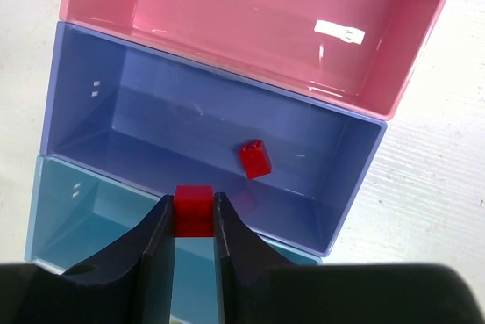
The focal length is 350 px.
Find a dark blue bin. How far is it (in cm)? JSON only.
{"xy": [156, 120], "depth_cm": 25.1}
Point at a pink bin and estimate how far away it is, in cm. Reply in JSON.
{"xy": [327, 22], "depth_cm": 21.0}
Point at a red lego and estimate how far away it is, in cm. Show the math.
Position in the image: (253, 155)
Opposite edges: (248, 143), (261, 176)
Size in pixels = √((261 − 248)² + (176 − 143)²) = 35 px
Physical size ≈ 2.3 cm
Distance from the camera = focal length × physical size / size in pixels = 350 × 2.3 / 35 = 23.0 cm
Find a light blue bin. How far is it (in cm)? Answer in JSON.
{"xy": [82, 210], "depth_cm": 26.5}
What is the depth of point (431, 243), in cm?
23.4
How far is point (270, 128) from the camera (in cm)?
23.4
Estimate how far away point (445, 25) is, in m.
0.200
